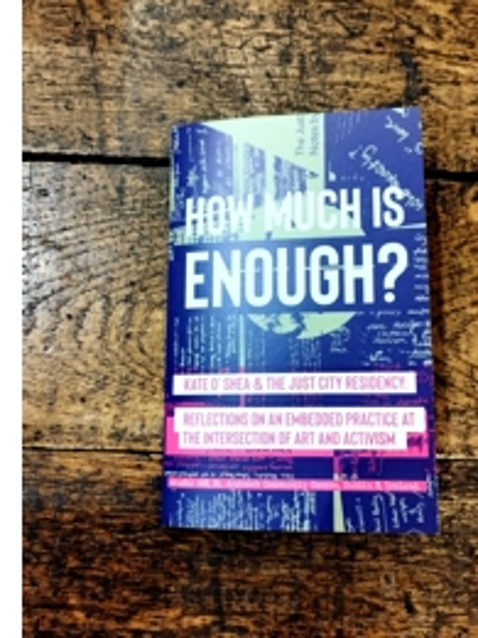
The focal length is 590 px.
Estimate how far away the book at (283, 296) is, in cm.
29.1
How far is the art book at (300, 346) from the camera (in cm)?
29.1
